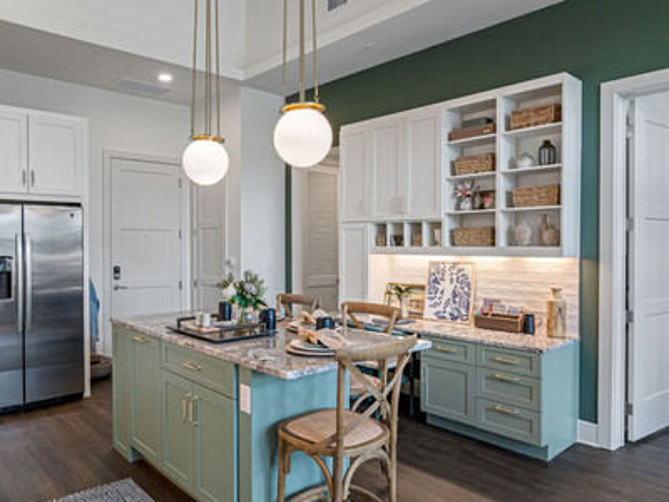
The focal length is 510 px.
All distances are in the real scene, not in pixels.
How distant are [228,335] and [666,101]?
159 inches

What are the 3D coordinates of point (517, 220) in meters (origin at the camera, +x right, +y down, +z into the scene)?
(1.39, -0.24, 4.12)

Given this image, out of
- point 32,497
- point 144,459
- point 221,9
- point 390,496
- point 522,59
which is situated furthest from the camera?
point 221,9

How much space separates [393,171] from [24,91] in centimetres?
387

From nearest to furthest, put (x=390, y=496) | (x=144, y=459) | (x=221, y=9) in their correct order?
(x=390, y=496)
(x=144, y=459)
(x=221, y=9)

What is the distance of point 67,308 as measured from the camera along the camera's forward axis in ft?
14.4

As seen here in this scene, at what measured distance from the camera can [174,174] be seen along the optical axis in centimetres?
613

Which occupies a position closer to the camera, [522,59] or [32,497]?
[32,497]

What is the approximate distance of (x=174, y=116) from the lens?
610 centimetres

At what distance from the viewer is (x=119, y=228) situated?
5642mm

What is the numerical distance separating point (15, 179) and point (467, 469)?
4192mm

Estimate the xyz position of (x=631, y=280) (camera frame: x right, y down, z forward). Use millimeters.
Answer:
(2034, 198, 3811)

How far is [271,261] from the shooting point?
19.8 feet

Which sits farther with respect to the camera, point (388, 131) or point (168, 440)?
point (388, 131)

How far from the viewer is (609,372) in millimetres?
3773

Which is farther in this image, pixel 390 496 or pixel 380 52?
pixel 380 52

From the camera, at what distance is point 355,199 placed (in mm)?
4943

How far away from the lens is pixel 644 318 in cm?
391

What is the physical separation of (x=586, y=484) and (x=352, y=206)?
2.83m

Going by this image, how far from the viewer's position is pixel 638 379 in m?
3.88

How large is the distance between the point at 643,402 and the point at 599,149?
183cm

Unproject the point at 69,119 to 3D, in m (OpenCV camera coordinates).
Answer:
(-2.46, -1.22, 4.43)

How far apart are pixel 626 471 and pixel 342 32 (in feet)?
12.7
